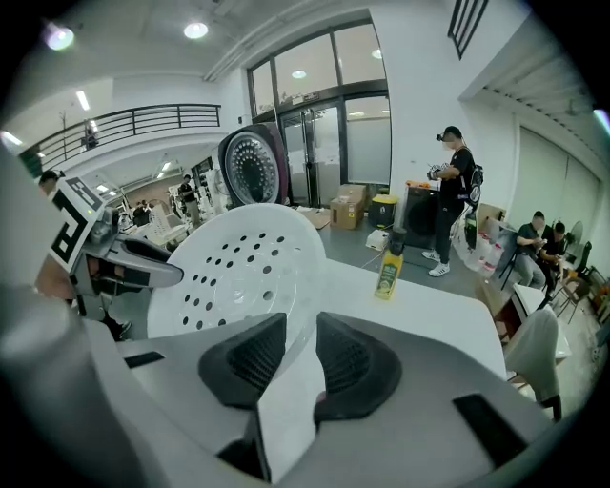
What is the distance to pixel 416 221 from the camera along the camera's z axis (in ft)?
5.503

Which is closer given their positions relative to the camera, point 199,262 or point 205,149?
point 199,262

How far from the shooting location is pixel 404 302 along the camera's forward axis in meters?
0.339

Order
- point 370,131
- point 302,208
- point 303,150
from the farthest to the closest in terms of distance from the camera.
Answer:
point 302,208 → point 303,150 → point 370,131

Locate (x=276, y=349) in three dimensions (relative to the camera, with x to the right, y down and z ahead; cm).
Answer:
(-1.7, 7.2, 8.1)

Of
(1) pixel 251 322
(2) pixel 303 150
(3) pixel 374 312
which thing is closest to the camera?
(1) pixel 251 322

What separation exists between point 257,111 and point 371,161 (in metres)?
3.348

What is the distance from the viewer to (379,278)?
1.140ft

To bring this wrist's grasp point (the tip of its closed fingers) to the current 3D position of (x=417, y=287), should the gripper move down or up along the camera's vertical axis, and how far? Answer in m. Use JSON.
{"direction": "down", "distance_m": 0.095}

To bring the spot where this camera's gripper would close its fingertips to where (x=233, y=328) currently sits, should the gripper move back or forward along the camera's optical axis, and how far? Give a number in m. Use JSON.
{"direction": "back", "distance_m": 0.035}

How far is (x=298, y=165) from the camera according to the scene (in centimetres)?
329.5

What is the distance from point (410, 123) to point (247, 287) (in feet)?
9.966

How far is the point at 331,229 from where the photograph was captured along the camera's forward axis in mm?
2551

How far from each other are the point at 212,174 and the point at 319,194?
11.700 feet

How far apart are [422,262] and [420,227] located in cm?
50.9

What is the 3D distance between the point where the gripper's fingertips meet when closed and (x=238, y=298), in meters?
0.076

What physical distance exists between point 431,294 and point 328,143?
3272mm

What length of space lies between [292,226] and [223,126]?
5486 mm

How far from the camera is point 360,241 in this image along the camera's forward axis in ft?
6.833

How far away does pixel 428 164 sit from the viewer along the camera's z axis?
1729 millimetres

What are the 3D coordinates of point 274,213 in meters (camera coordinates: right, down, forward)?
(-0.032, -0.032, 0.161)

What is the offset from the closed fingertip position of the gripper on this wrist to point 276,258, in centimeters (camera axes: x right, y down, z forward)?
(-2.1, -3.4, 4.7)

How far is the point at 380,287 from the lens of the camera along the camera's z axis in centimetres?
35.3

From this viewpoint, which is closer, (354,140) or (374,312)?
(374,312)

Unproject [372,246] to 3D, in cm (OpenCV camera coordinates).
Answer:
(97.8, 7.6, 189.9)

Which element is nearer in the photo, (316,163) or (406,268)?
(406,268)

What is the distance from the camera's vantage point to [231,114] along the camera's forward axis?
10.360 ft
